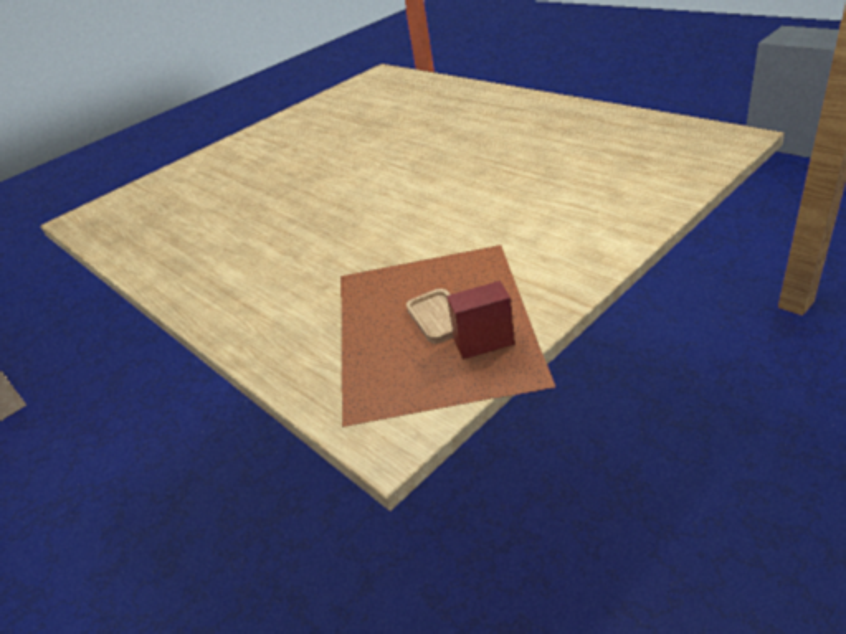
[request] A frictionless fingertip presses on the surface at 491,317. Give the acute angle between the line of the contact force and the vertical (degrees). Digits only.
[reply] 90
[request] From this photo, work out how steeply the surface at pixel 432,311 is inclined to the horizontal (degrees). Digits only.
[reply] 0
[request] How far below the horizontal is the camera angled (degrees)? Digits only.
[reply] 38
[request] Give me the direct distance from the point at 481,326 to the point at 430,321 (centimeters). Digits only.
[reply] 13
